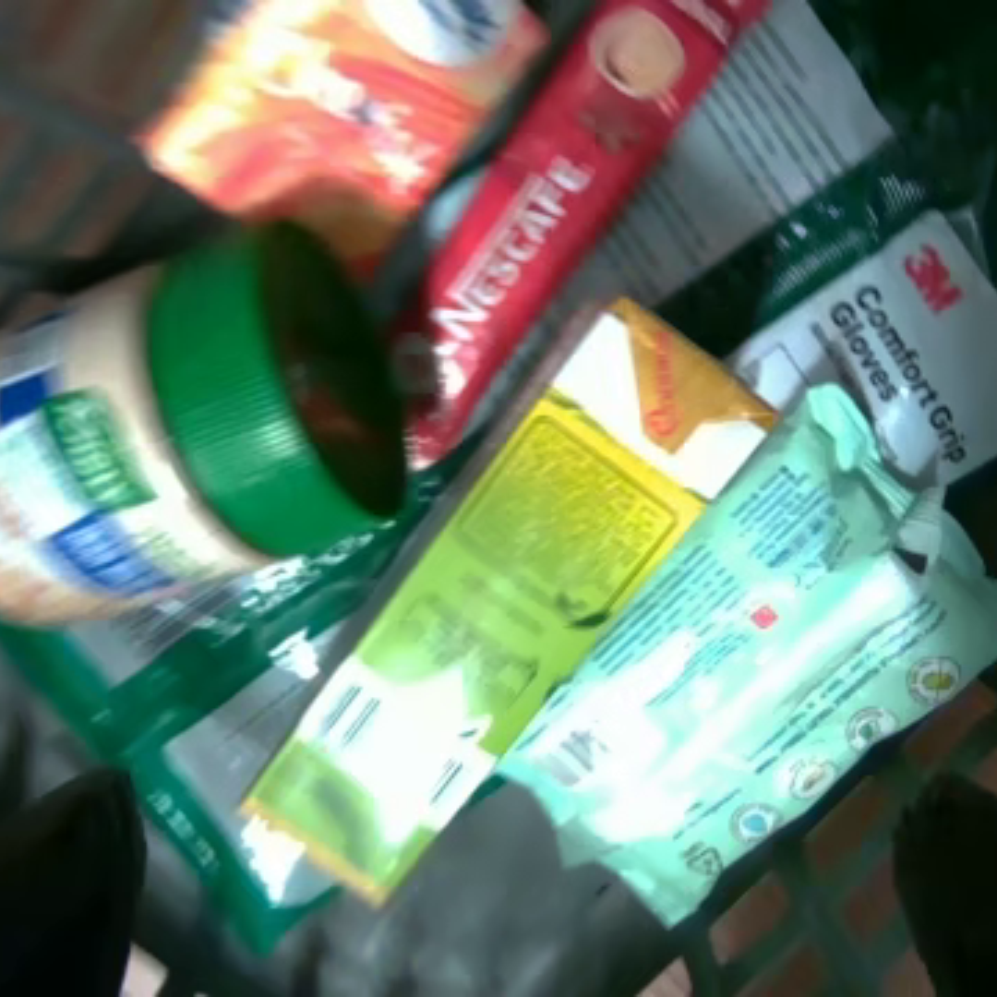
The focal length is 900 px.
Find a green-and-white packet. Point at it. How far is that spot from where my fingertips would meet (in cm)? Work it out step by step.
Where the fingertips would meet: pixel (504, 818), depth ≈ 9.5 cm
Green-and-white packet: pixel (787, 646), depth ≈ 21.8 cm
Forward = object depth − fingertip depth = 21.8 − 9.5 = 12.3 cm
Right of the fingertips ≈ 6.7 cm
Down from the fingertips ≈ 0.2 cm
Straight-line distance = √(forward² + right² + down²) = √(12.3² + 6.7² + 0.2²) = 14.0 cm
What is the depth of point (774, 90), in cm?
20.9
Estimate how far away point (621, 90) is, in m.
0.201
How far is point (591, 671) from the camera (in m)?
0.230
